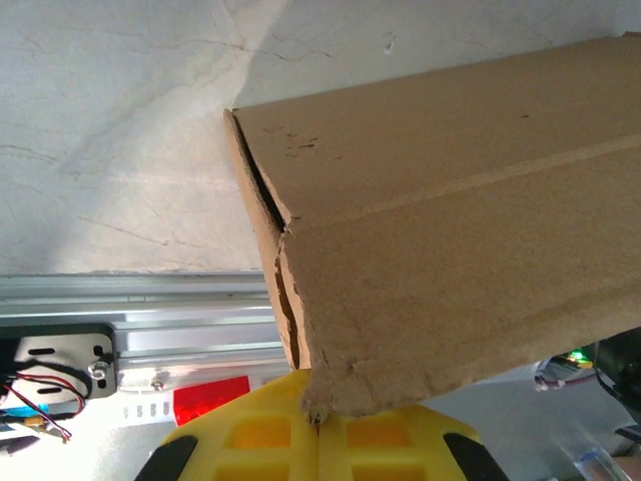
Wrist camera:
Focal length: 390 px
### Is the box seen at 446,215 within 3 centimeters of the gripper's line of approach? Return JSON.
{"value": false}

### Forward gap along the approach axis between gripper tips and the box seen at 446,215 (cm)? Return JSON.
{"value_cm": 4.1}

